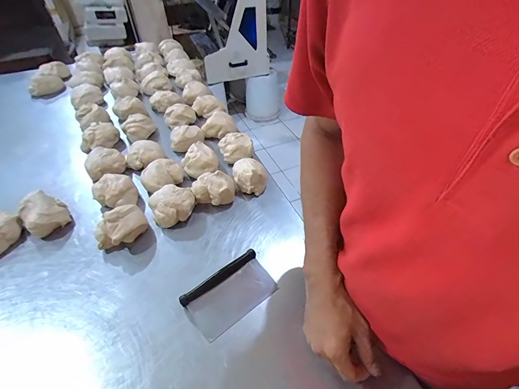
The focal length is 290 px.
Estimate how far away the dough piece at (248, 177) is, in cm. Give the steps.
Edges: (250, 157), (250, 194)
True size: about 9.3 cm
Size in the image = 194 - 157 = 37 px
Distance from the camera = focal length * true size / size in the image = 290 * 9.3 / 37 = 72.9 cm
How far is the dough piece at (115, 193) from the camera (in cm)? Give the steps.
Edges: (91, 191), (138, 191)
True size: about 11.3 cm
Size in the image = 138 - 91 = 47 px
Distance from the camera = focal length * true size / size in the image = 290 * 11.3 / 47 = 69.7 cm
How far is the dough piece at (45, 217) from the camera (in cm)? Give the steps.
Edges: (23, 225), (62, 202)
True size: about 10.2 cm
Size in the image = sqrt((62 - 23)^2 + (225 - 202)^2) = 45 px
Distance from the camera = focal length * true size / size in the image = 290 * 10.2 / 45 = 65.7 cm
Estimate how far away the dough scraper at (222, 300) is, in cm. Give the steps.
Edges: (191, 322), (266, 271)
True size: about 16.6 cm
Size in the image = sqrt((266 - 191)^2 + (322 - 271)^2) = 91 px
Distance from the camera = focal length * true size / size in the image = 290 * 16.6 / 91 = 52.9 cm
